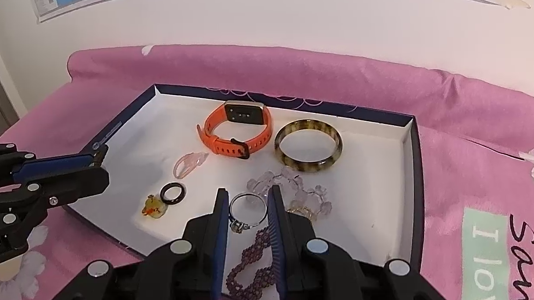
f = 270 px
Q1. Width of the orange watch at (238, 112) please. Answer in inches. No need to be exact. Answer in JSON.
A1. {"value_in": 3}

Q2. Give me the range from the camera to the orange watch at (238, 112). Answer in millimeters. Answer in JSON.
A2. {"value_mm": 275}

